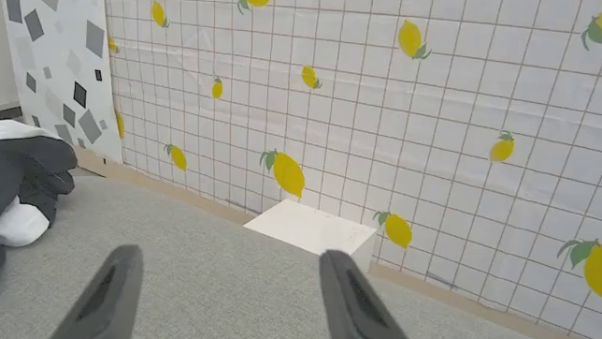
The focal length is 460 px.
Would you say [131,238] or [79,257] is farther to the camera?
[131,238]

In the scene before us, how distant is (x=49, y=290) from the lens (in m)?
0.340

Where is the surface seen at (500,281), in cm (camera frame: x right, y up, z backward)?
(35.1, -20.2, -87.7)

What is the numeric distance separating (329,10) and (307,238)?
1.388ft

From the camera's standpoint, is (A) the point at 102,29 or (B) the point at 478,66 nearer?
(B) the point at 478,66

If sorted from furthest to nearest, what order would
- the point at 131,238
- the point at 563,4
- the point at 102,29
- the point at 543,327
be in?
the point at 102,29 > the point at 543,327 > the point at 563,4 > the point at 131,238

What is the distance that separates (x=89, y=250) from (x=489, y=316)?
77.0 centimetres

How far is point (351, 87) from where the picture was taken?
91.2 cm

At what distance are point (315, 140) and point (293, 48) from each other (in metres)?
0.188

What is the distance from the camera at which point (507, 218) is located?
2.764 feet

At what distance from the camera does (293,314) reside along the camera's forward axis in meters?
0.357

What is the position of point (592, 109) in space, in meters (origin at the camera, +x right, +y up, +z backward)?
(0.408, 0.082, -0.744)

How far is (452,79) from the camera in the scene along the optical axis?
825mm

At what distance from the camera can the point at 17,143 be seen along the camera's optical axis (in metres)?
0.417

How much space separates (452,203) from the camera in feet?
2.890

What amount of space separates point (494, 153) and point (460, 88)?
4.68 inches

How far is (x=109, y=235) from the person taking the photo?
440mm

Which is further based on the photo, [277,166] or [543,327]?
[277,166]

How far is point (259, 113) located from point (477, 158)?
0.442 meters

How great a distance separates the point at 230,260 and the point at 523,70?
57.5 centimetres

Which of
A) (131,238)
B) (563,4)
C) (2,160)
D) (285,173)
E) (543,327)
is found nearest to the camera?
(2,160)

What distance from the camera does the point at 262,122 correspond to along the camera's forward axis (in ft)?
3.396

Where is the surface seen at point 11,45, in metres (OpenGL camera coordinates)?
(-0.962, 0.424, -1.435)
